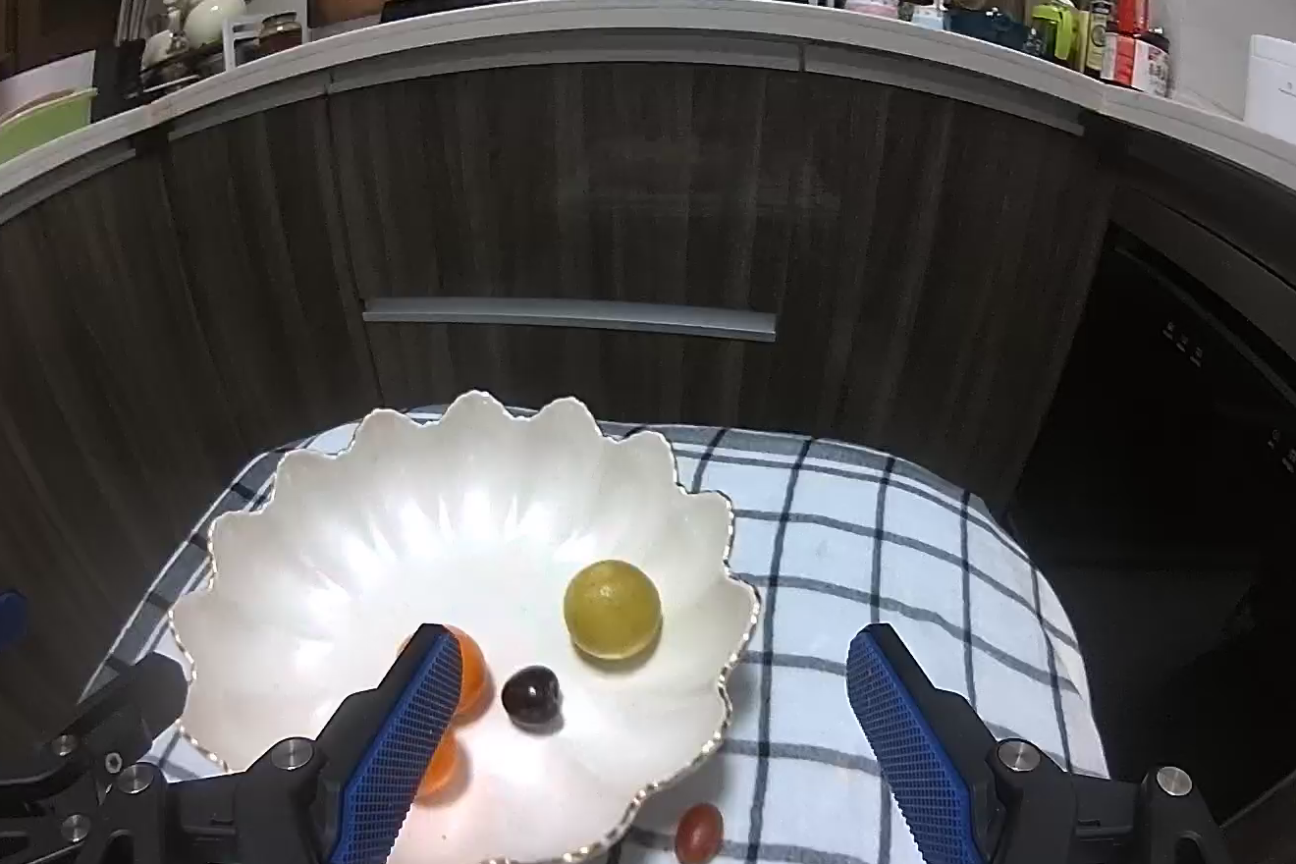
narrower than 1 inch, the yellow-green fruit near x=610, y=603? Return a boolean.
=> false
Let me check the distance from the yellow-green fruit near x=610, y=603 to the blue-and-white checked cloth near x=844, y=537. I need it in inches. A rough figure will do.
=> About 7 inches apart.
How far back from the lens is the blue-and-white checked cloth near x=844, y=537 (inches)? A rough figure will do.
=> Roughly 14 inches.
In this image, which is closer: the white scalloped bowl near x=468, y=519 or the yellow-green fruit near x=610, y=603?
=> The yellow-green fruit is nearer the lens.
